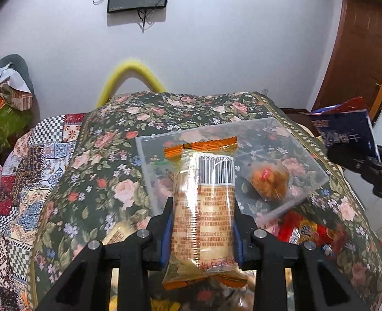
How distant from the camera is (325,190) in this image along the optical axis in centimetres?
25.2

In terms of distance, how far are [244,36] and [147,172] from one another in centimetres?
143.2

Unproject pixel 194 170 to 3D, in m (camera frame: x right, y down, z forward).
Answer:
(0.002, 0.009, 0.101)

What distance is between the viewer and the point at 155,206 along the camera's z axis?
157mm

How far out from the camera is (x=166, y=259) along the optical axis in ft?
0.215

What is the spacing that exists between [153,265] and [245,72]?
1.596 meters

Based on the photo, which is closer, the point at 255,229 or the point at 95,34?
the point at 255,229

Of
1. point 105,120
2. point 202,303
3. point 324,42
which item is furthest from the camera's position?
point 324,42

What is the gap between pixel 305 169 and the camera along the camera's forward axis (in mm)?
235

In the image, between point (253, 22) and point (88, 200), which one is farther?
point (253, 22)

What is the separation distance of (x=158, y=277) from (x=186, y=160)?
167 millimetres

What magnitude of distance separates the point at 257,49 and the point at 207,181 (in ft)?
5.118

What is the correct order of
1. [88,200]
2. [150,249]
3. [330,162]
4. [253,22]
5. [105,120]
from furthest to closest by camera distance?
[253,22]
[105,120]
[330,162]
[88,200]
[150,249]

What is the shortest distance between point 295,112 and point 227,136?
2.126m

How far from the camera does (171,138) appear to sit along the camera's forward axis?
9.17 inches

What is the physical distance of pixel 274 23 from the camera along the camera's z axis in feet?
3.286

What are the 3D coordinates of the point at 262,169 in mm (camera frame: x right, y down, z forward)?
(107, 21, 235)

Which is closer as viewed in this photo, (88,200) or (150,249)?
(150,249)

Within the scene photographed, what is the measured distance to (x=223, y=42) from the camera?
1105 millimetres

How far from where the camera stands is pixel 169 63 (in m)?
1.143

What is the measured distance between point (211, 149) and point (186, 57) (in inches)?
50.08

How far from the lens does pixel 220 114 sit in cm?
47.8

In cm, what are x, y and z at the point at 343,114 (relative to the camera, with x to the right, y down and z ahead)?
(13.5, -3.8, 10.1)
